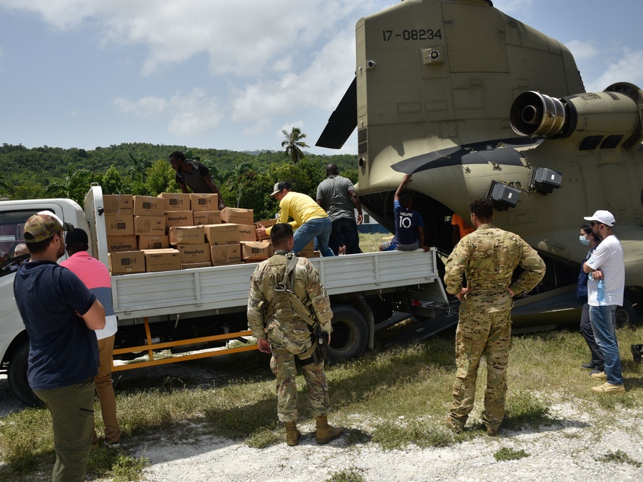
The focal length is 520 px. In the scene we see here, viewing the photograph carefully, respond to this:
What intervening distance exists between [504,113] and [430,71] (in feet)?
4.94

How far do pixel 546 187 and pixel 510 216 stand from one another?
2.41ft

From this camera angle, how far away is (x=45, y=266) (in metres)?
3.16

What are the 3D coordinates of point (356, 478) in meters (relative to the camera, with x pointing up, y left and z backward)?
(-1.78, -0.26, -3.93)

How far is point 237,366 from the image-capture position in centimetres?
725

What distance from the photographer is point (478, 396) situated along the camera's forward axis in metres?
5.63

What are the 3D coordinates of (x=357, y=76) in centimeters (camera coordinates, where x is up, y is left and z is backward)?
(275, -60, -873)

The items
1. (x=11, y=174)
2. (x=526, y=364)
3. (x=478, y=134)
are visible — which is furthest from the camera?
(x=11, y=174)

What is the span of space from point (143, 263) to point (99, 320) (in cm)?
263

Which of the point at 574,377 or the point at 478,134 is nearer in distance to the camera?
the point at 574,377

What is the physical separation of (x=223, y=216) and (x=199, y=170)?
1305 millimetres

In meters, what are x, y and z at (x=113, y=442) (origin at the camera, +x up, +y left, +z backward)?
(-1.79, 1.85, -4.59)

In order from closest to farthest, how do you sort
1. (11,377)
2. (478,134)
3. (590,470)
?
(590,470) < (11,377) < (478,134)

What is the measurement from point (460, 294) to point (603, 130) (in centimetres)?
560

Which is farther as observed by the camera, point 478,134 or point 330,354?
point 478,134

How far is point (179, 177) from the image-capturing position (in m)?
7.81

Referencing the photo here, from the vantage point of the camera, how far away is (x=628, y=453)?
433 cm

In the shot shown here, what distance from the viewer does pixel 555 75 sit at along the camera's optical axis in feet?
31.5

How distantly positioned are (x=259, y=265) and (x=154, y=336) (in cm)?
233

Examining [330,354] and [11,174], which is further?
[11,174]

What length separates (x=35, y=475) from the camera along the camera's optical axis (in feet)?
13.7

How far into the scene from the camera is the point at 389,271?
7.04 metres

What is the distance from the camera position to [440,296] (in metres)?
7.31
